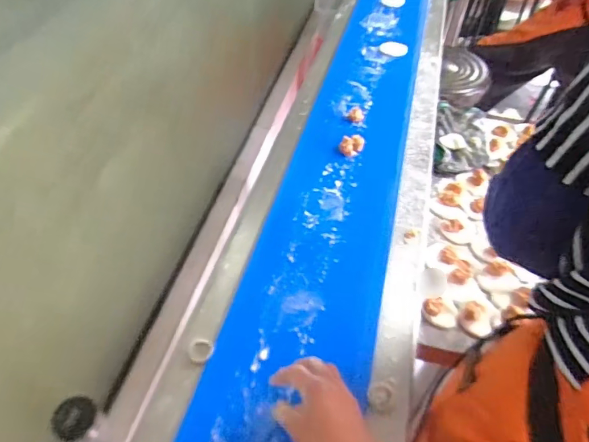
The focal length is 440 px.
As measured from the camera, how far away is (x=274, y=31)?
137.0 centimetres

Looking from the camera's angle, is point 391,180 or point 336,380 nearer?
point 336,380

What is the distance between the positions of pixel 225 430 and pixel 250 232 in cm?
27.6

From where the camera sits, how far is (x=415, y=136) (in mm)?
776

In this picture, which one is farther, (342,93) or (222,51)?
(222,51)

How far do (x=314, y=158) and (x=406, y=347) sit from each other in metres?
0.354

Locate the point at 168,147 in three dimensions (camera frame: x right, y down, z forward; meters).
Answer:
(-0.250, -0.145, 0.873)

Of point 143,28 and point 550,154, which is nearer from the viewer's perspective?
point 550,154

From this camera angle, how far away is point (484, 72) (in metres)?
1.143

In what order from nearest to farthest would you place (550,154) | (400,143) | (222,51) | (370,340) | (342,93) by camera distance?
(550,154), (370,340), (400,143), (342,93), (222,51)

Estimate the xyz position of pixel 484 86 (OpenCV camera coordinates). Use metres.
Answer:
(0.480, -0.338, 1.110)

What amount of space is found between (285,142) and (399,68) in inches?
12.05

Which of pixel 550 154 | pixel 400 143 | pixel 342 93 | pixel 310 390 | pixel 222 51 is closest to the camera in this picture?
pixel 550 154

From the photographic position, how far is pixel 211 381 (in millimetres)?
500

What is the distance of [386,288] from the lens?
0.586 m

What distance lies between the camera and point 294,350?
528 millimetres

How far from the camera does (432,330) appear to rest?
1.948ft

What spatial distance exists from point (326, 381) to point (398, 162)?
1.421ft

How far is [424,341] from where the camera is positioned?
59.1 cm

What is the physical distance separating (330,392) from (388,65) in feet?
2.352

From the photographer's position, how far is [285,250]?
0.620 m

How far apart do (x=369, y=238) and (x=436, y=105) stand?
1.185 feet

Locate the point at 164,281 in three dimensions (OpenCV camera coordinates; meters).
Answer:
(-0.285, 0.131, 0.960)
